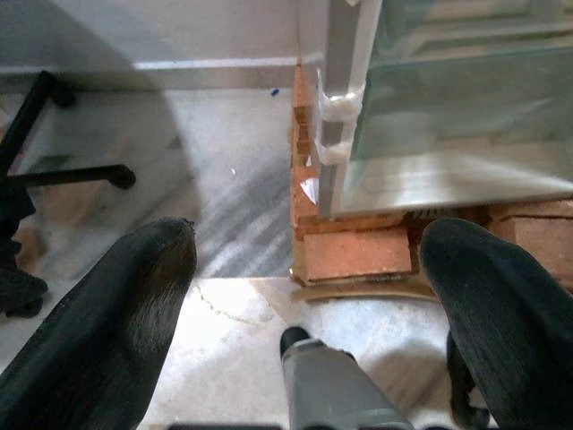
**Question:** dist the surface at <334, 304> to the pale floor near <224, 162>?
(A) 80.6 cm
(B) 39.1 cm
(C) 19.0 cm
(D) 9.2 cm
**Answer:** B

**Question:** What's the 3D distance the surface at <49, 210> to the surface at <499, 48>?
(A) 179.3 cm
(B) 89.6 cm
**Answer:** B

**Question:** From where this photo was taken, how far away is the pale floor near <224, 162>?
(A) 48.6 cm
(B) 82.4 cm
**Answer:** B

